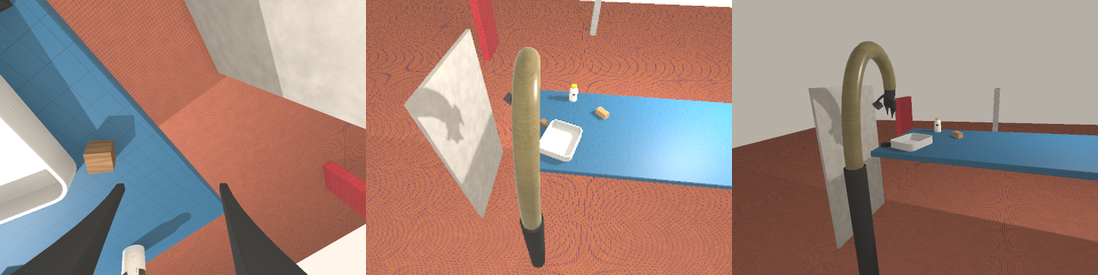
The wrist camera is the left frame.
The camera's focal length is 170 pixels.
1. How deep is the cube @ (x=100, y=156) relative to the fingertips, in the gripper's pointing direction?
About 9.4 cm.
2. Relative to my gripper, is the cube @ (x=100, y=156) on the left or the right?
The answer is left.
